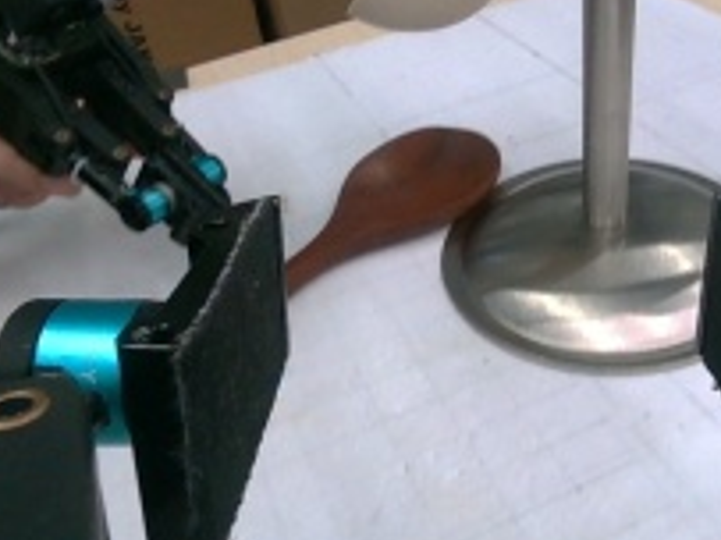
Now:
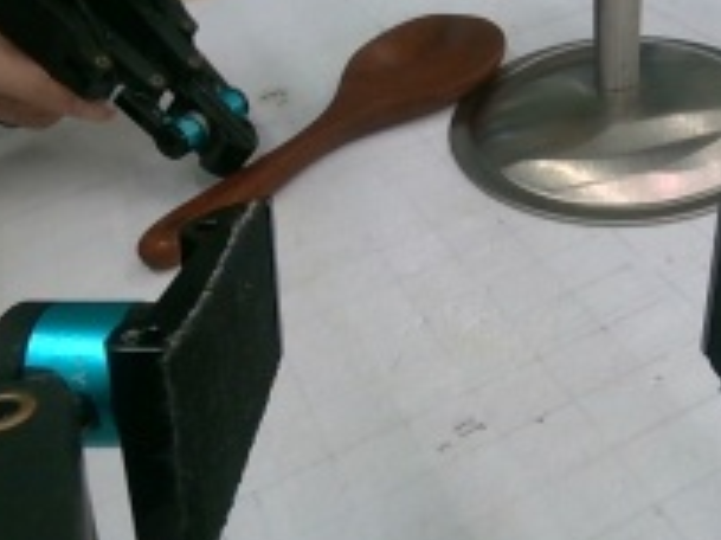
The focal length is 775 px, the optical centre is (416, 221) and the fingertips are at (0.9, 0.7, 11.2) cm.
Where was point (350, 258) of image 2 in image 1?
[338, 392]
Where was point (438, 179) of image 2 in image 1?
[428, 309]
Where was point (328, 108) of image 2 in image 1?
[327, 225]
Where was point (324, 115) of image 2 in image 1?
[323, 233]
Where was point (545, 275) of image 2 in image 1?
[525, 425]
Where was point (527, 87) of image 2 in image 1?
[520, 207]
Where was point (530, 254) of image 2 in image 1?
[513, 400]
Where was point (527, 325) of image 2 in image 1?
[504, 480]
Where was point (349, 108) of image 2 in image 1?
[346, 228]
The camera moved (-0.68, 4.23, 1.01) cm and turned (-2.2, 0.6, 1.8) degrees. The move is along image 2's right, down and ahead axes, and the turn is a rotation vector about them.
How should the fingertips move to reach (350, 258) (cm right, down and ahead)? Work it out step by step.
Same point in image 1: (338, 392)
Lens distortion: small
Corrected for the turn = (338, 392) rotated by (2.2, -0.6, -1.8) degrees = (335, 364)
Parallax in y = 364 − 258 = 106 px
Pixels from centre = 364 − 221 = 143 px
Depth = (focal length × move down − pixels from centre × move ahead) / parallax = (775 × 4.23 − 143 × 1.01) / 106 = (3278.25 − 144.43) / 106 = 3133.82 / 106 = 29.6 cm
Right of the camera = (x − centre x) × depth / focal length = (350 − 416) × 29.6 / 775 = -2.5 cm
Down from the camera = (y − centre y) × depth / focal length = (258 − 221) × 29.6 / 775 = 1.4 cm
From the fingertips = (right, down, depth) − fingertips = (-2.5, 1.4, 29.6) − (0.9, 0.7, 11.2) = (-3.4, 0.7, 18.4) cm
Would closing now pinch that exact spot? no
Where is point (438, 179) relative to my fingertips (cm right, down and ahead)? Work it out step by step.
Same point in image 1: (428, 309)
Lens distortion: small
Corrected for the turn = (428, 309) rotated by (2.2, -0.6, -1.8) degrees = (422, 279)
Parallax in y = 279 − 179 = 100 px
Pixels from centre = 279 − 221 = 58 px
Depth = (focal length × move down − pixels from centre × move ahead) / parallax = (775 × 4.23 − 58 × 1.01) / 100 = (3278.25 − 58.58) / 100 = 3219.67 / 100 = 32.2 cm
Right of the camera = (x − centre x) × depth / focal length = (438 − 416) × 32.2 / 775 = 0.9 cm
Down from the camera = (y − centre y) × depth / focal length = (179 − 221) × 32.2 / 775 = -1.7 cm
From the fingertips = (right, down, depth) − fingertips = (0.9, -1.7, 32.2) − (0.9, 0.7, 11.2) = (0.0, -2.4, 21.0) cm
Would closing now pinch that exact spot? no
